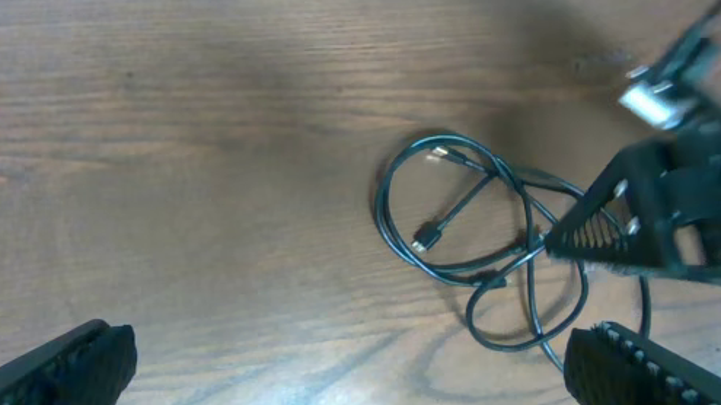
Prompt: Along the gripper's pointing direction, would the small plug at <427, 236> lie beyond a 70 cm advance? Yes or no?
Response: No.

Prompt: How big is the sideways gap from the hand to the small plug at <427, 236>, and which way?
Response: 6.5 cm to the right.

